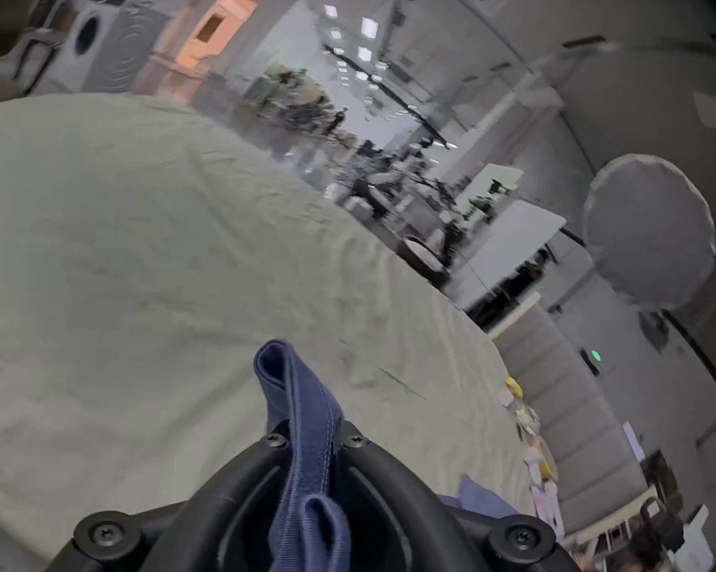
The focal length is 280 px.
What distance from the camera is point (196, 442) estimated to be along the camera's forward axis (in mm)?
187

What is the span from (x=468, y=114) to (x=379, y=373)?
790.8 cm

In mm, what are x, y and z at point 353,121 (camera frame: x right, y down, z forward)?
(15, -4103, 6211)

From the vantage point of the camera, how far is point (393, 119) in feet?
20.813

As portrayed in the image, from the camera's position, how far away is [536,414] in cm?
97.7

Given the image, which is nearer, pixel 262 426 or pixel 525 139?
pixel 262 426

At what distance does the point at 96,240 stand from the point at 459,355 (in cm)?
95.1

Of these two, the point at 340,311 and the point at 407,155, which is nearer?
the point at 340,311

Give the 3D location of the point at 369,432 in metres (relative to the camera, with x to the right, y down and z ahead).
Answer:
(0.020, 0.199, 0.347)

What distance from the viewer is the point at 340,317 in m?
0.503

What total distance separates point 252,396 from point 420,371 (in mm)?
418

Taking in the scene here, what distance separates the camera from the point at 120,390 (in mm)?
163

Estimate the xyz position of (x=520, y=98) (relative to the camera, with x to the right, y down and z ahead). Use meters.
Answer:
(3.106, -3.421, 3.872)

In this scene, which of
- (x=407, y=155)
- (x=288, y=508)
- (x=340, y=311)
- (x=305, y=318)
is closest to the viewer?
(x=288, y=508)

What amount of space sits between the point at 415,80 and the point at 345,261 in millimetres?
7895

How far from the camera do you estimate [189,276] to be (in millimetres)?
310

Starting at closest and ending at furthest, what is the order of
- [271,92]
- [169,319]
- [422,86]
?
[169,319]
[271,92]
[422,86]

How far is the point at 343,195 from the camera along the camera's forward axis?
4.002m

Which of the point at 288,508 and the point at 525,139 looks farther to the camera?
the point at 525,139

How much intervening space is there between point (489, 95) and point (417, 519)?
27.106ft

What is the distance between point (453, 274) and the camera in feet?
12.620

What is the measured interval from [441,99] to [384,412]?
27.194ft

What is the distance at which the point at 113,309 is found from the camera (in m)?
0.203
